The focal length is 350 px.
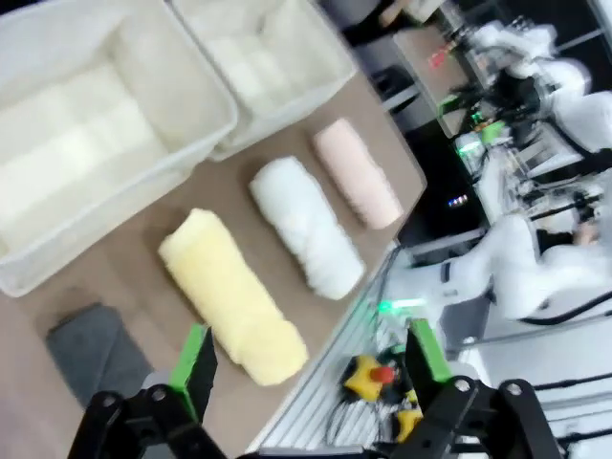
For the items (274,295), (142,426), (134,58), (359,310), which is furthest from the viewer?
(359,310)

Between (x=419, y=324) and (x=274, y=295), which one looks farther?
(x=274, y=295)

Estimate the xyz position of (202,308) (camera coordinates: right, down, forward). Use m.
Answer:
(-0.114, 0.081, 0.368)

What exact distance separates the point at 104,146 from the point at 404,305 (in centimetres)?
77.5

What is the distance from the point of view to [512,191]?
88.25 inches

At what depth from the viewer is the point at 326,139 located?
1.918 ft

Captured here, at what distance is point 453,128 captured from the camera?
5.477 feet

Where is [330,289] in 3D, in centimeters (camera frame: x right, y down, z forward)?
(3.7, 7.8, 49.5)

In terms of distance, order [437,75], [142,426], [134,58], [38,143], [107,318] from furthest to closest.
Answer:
[437,75] → [134,58] → [38,143] → [107,318] → [142,426]

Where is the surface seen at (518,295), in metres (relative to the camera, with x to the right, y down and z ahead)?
(0.459, 0.130, 0.638)

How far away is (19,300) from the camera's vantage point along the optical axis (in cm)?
25.7

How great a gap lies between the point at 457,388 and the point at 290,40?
2.087ft

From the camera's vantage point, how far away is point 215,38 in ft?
1.71

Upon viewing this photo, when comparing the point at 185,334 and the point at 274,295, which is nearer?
the point at 185,334

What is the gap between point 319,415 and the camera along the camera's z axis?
0.66 metres

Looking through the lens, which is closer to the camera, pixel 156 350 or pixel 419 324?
pixel 419 324

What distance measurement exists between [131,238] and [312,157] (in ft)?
1.17

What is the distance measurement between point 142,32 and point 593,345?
269.6 cm

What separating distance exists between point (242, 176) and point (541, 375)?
2.38 meters

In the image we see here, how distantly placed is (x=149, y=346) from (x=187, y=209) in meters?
0.17

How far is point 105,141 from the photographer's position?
36.0 centimetres

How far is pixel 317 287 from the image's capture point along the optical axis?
50.5cm

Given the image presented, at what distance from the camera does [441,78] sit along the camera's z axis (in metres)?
1.81
